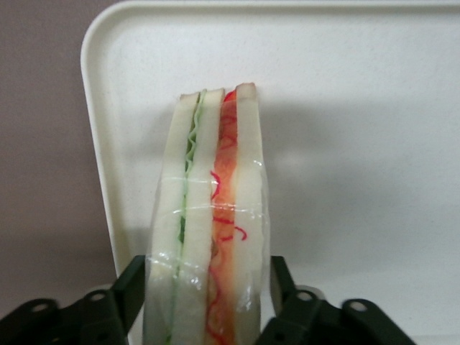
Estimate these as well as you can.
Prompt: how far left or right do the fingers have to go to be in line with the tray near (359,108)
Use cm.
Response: Approximately 9.3 centimetres to the right.

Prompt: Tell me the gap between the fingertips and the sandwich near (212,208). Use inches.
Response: About 2.4 inches straight-line.

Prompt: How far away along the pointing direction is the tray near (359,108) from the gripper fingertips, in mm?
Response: I'd say 27 millimetres.

